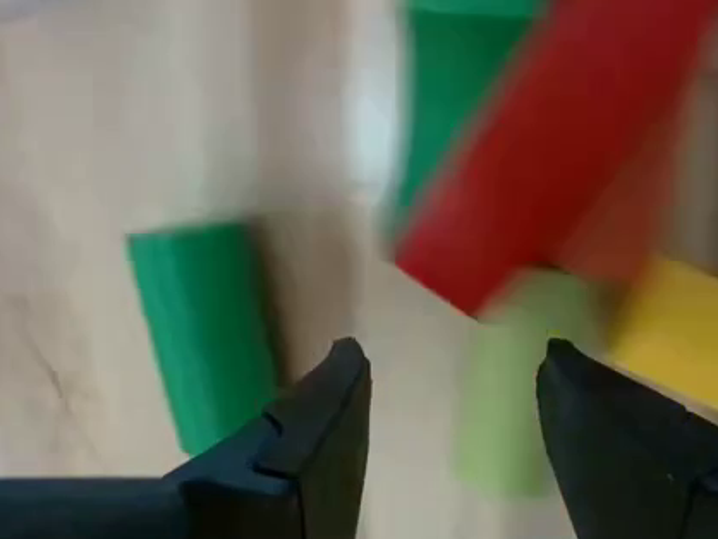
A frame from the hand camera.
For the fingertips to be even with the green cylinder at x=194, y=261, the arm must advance 1.5 in.
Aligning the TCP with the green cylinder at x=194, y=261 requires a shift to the left.
